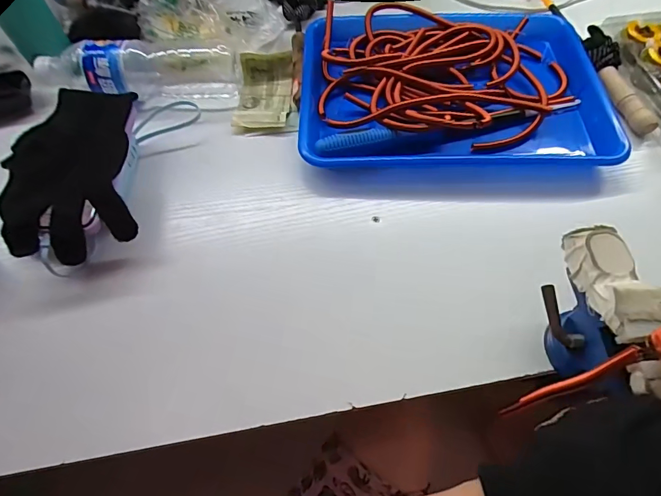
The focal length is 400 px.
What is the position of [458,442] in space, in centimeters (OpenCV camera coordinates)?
(13.1, 20.0, 41.3)

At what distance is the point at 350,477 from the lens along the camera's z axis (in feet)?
1.279

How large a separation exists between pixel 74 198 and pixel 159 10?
253 millimetres

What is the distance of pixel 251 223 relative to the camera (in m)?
0.405

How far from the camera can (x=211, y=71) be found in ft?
1.657

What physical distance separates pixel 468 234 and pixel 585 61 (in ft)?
0.805

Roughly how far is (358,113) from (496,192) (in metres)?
0.180

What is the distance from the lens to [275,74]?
1.647 feet

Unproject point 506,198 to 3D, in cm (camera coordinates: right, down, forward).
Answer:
(19.9, -5.6, 45.6)

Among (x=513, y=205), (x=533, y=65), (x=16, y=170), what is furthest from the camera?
(x=533, y=65)

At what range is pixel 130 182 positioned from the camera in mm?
407

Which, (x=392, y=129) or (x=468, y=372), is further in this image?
(x=468, y=372)

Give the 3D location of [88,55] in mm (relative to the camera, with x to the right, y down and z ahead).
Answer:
(-273, -217, 453)

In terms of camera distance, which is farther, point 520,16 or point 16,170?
point 520,16

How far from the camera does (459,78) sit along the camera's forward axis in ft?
1.581

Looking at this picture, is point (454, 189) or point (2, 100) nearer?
point (454, 189)

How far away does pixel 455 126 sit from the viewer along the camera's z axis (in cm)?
39.4

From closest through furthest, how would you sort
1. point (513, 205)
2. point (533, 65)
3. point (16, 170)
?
point (16, 170) → point (513, 205) → point (533, 65)

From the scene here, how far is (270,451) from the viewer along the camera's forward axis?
37.14 inches

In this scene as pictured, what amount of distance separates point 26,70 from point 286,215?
0.429 meters

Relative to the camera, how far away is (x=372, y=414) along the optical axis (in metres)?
0.404

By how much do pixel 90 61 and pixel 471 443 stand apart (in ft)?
1.923

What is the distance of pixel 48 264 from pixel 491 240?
449 millimetres
